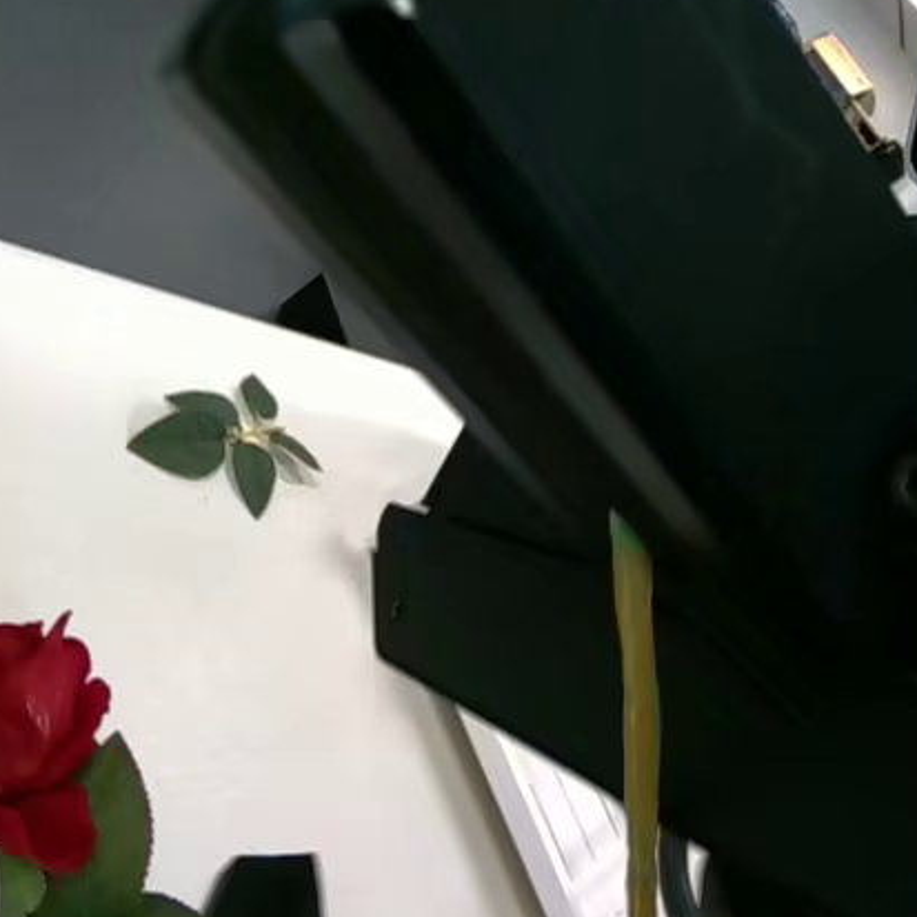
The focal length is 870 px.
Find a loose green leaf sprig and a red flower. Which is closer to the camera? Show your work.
Loose green leaf sprig: at (225, 436), depth ≈ 57.3 cm
Red flower: at (34, 740), depth ≈ 29.5 cm
Compare the depths: 29.5 < 57.3
Answer: red flower
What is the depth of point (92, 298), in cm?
54.3
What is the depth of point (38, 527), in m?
0.418
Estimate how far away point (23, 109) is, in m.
1.967
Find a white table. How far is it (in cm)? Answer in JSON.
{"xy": [274, 669], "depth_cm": 50.3}
